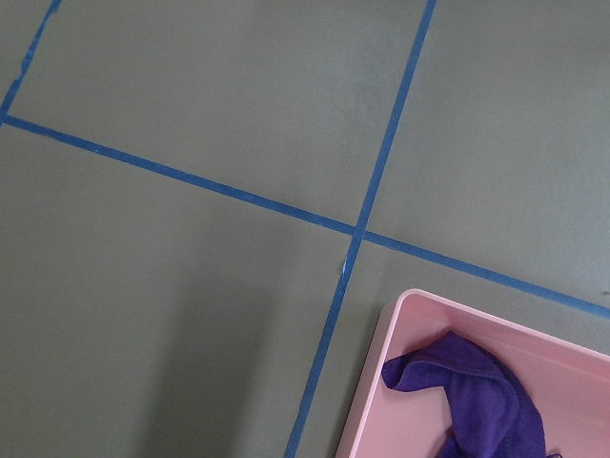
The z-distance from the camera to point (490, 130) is 47.5 centimetres.
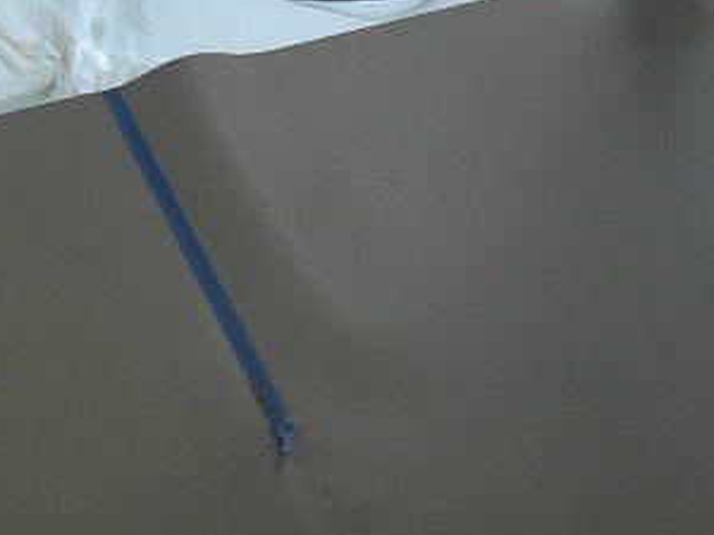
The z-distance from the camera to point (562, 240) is 60.3 centimetres.
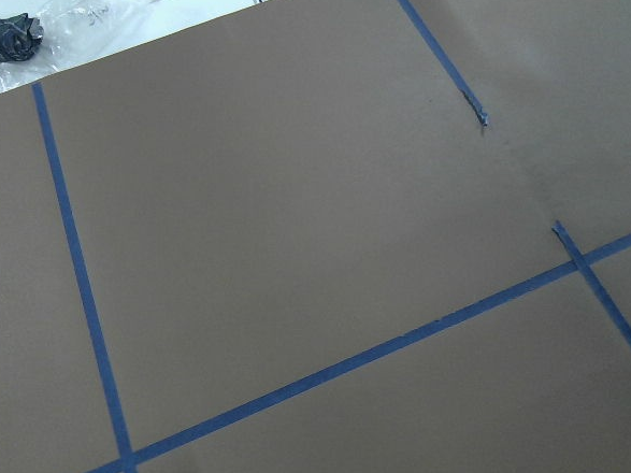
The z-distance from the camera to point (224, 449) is 37.3 centimetres.
